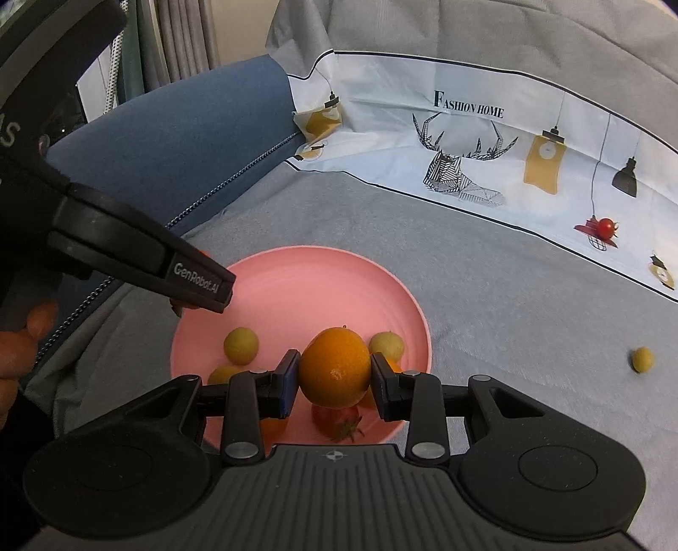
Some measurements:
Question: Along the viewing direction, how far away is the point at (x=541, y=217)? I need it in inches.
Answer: 14.6 inches.

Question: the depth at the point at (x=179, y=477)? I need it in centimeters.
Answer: 4.5 centimeters.

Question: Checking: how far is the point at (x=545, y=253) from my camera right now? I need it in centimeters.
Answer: 32.5 centimeters.

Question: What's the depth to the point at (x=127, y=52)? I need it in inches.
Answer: 18.9 inches.

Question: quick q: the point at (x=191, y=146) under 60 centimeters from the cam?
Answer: Yes.

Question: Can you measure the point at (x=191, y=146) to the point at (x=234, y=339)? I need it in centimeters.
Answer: 23.9 centimeters.

